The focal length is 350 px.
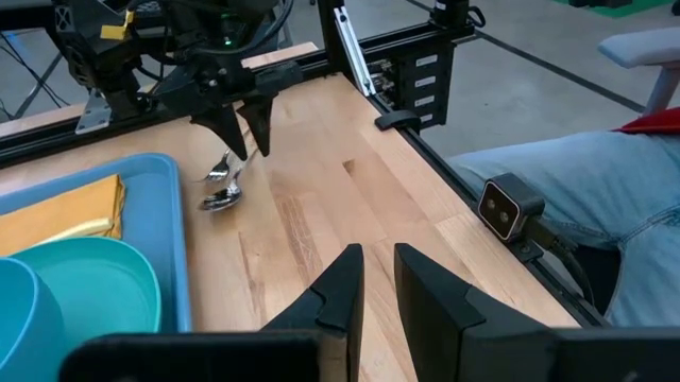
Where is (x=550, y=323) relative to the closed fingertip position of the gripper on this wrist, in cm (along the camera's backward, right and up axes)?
(-14.6, 14.6, -7.8)

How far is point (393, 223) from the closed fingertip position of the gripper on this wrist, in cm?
24.0

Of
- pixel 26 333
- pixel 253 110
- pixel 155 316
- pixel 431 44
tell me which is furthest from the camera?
pixel 431 44

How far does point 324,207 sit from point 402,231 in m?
0.089

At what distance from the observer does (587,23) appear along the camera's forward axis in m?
2.477

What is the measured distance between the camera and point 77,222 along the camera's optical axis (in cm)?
40.0

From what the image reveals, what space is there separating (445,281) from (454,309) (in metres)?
0.013

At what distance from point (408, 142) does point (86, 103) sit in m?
0.544

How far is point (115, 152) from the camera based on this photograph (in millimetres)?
508

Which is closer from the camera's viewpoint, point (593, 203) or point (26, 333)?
point (26, 333)

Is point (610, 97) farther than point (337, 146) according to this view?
Yes

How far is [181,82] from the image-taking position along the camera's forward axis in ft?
1.053

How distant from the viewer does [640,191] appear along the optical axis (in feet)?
1.749

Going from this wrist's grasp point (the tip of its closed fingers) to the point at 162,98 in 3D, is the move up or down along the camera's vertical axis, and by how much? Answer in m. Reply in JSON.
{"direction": "up", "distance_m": 0.111}

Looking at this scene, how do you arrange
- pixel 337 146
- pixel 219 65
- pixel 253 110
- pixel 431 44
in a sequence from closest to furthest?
pixel 219 65 < pixel 253 110 < pixel 337 146 < pixel 431 44

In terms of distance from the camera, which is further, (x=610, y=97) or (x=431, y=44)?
(x=610, y=97)

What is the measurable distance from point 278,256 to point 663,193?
591mm

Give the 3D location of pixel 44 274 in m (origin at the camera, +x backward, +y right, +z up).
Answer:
(-0.335, -0.294, -0.079)

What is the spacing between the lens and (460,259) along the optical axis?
306mm

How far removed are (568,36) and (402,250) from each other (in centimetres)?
295.5

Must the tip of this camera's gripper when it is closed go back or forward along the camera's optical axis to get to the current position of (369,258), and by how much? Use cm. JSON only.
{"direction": "forward", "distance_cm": 21.0}

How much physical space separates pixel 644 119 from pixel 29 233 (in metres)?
0.936

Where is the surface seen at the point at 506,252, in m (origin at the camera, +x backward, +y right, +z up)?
(-0.305, 0.146, -0.051)

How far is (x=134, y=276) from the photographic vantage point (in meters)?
0.332

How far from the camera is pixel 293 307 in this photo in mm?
67

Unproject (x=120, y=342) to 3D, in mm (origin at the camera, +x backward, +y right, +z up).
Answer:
(-35, -23, -15)

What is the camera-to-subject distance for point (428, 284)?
7.6 centimetres
